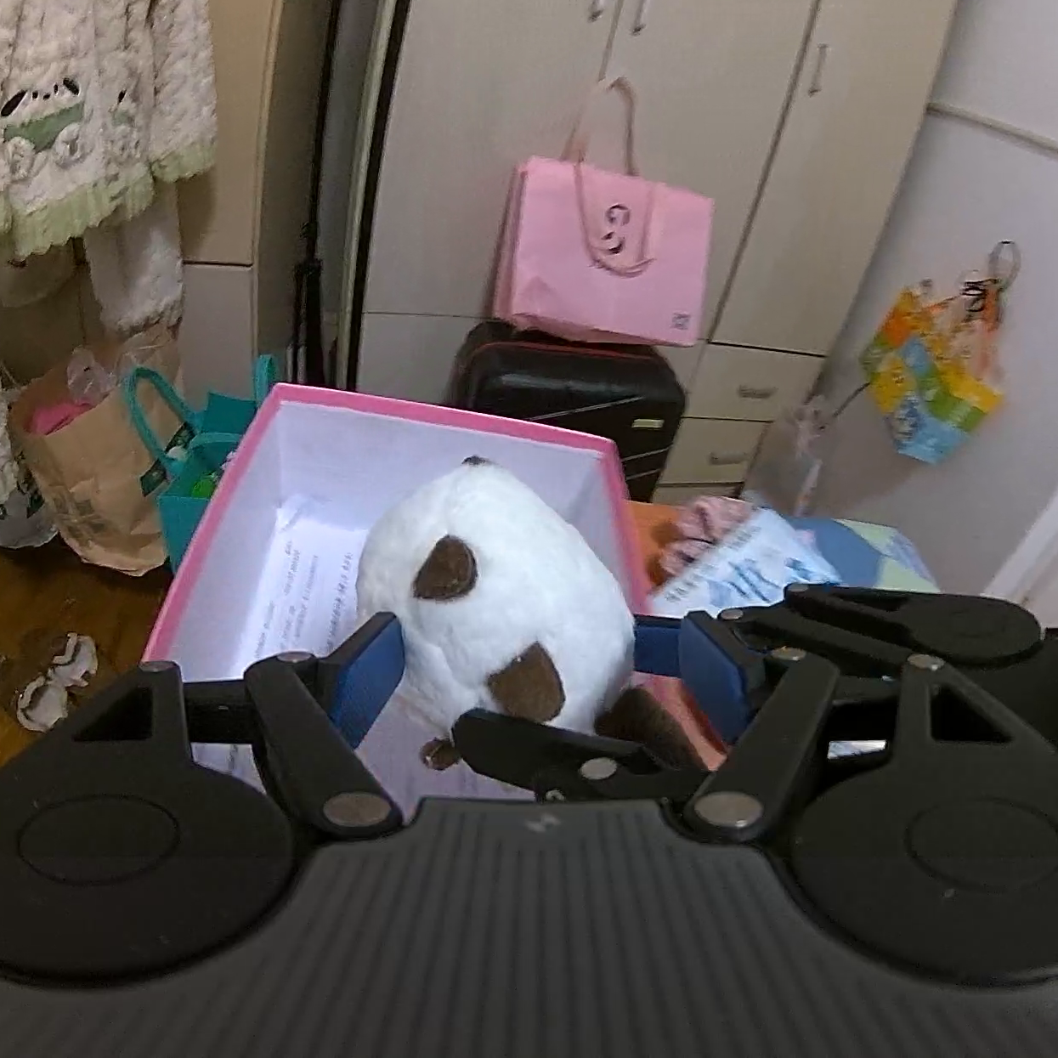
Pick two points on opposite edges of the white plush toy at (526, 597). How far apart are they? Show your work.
Physical size ≈ 5.4 cm
Endpoints: (405, 652), (601, 564)
Size in pixels = √((601 - 405)² + (652 - 564)²) = 215 px
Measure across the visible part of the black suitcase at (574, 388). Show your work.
Physical size ≈ 37.2 cm
Endpoints: (468, 334), (673, 438)
Size in pixels = √((673 - 468)² + (438 - 334)²) = 230 px
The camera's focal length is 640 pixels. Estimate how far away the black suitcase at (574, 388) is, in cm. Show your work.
Depth = focal length · physical size / size in pixels = 640 · 37.2 / 230 = 103.5 cm
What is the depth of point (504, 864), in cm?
5.0
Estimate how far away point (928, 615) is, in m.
0.154
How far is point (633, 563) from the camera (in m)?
0.309
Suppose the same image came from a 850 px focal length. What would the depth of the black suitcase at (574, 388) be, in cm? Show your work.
Depth = focal length · physical size / size in pixels = 850 · 37.2 / 230 = 137.5 cm
